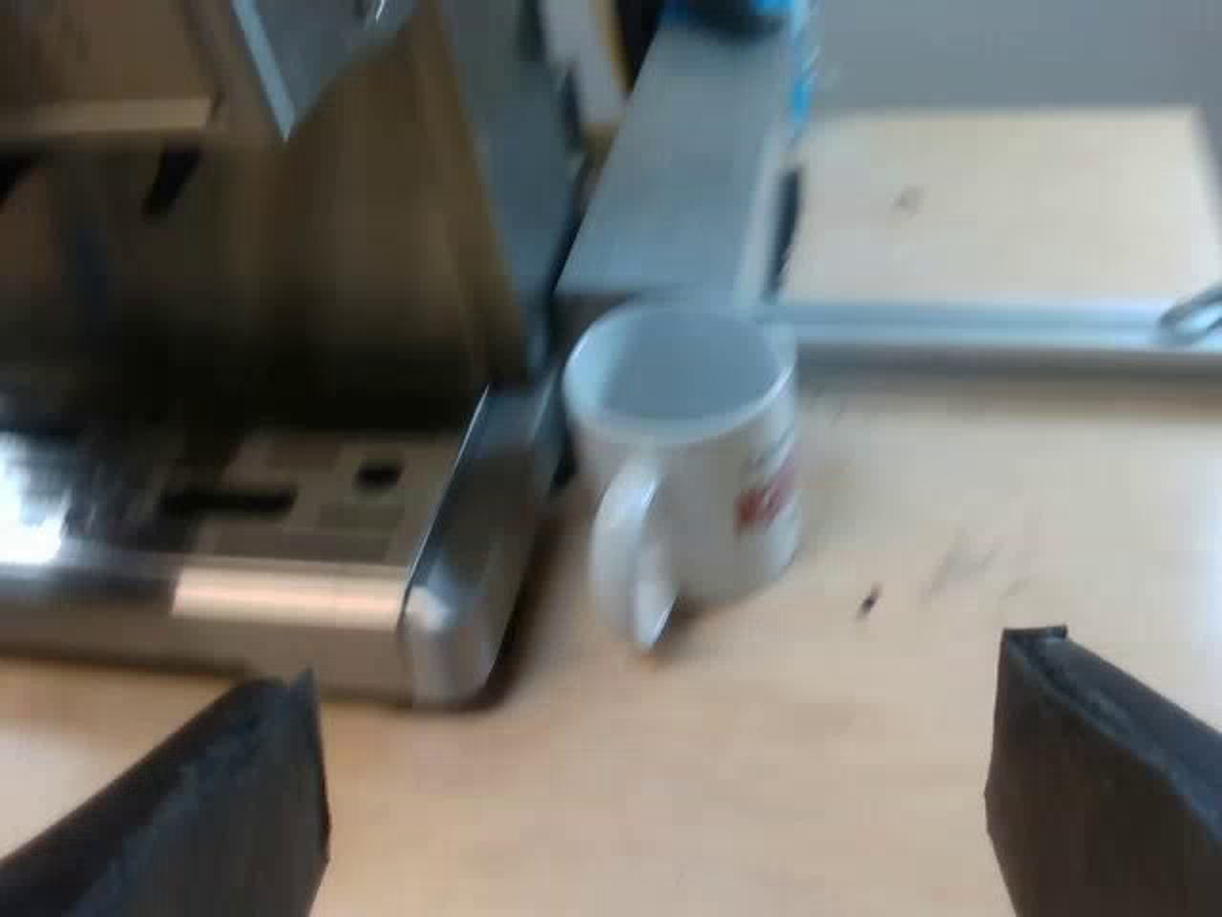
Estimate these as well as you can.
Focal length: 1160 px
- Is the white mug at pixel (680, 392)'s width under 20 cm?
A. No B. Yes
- B. Yes
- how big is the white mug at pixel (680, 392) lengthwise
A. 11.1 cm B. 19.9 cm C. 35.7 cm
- A. 11.1 cm
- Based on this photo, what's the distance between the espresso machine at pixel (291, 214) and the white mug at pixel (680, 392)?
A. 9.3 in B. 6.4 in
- B. 6.4 in
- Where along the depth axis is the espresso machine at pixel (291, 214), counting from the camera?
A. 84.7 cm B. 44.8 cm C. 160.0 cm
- B. 44.8 cm
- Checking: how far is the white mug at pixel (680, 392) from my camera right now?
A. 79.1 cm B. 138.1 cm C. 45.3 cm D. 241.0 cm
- C. 45.3 cm
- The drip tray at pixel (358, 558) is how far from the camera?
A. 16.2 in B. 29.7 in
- A. 16.2 in
